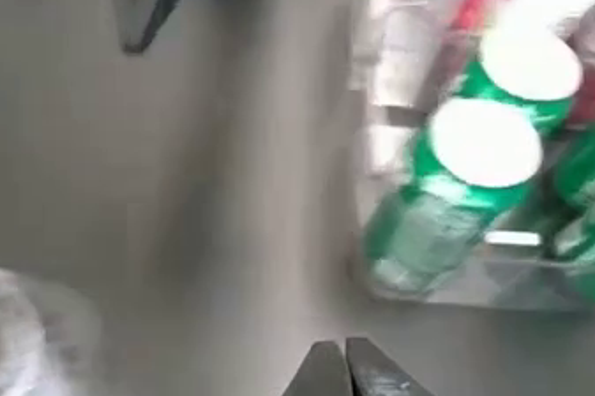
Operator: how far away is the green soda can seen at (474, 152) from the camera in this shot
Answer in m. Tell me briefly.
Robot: From the lens, the green soda can seen at (474, 152) is about 0.293m away.
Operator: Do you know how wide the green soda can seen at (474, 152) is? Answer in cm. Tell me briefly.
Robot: The width across the green soda can seen at (474, 152) works out to 5.6cm.
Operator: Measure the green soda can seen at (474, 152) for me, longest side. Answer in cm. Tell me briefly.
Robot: Lengthwise, the green soda can seen at (474, 152) comes in at around 13.5cm.
